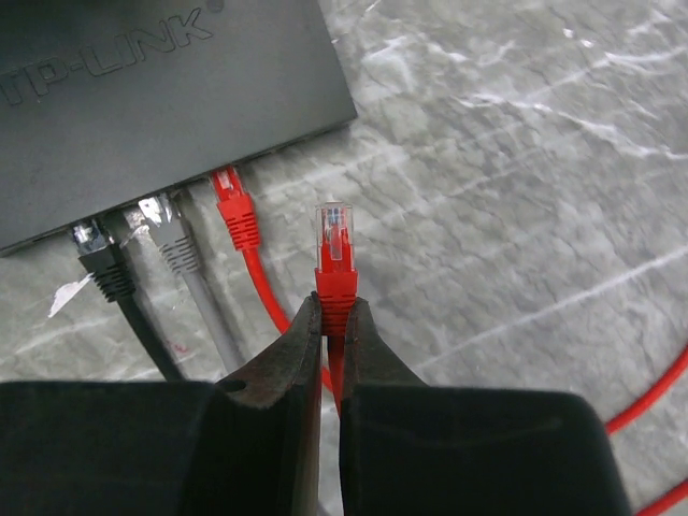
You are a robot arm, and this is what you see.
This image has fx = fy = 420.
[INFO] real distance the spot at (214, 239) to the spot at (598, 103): 19.3 cm
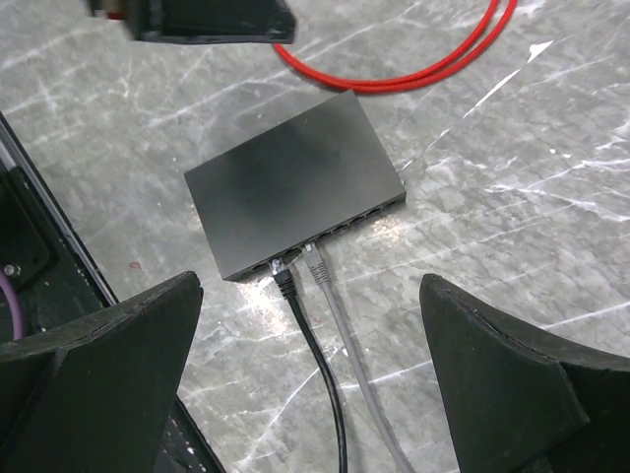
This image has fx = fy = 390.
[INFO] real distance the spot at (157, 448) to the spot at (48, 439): 5.0 cm
